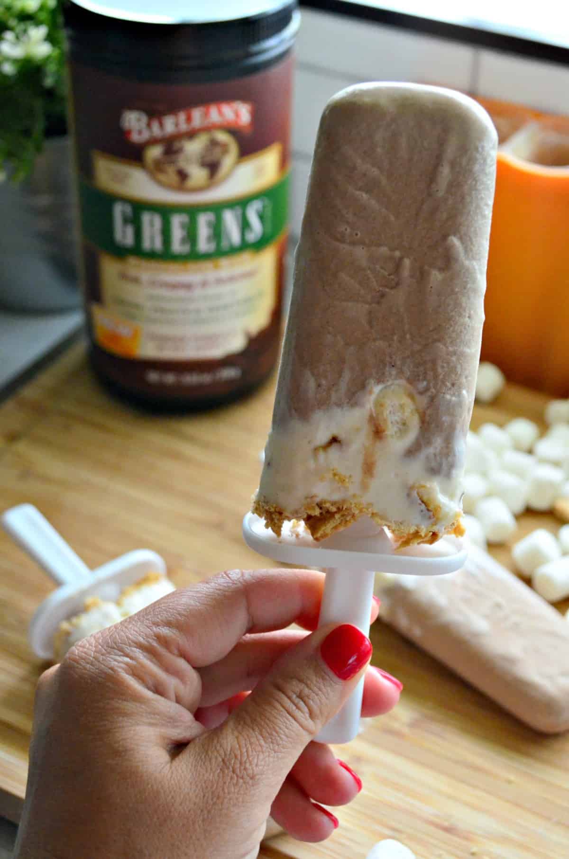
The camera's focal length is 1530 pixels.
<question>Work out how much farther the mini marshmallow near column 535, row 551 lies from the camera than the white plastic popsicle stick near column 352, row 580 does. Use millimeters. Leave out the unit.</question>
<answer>101</answer>
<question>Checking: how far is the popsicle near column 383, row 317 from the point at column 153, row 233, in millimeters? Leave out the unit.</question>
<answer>182</answer>
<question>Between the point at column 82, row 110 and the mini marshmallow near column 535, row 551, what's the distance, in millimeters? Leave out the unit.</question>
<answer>204</answer>
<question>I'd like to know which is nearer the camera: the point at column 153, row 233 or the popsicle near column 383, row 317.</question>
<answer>popsicle near column 383, row 317</answer>
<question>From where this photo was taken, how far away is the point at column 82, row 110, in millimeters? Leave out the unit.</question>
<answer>498</answer>
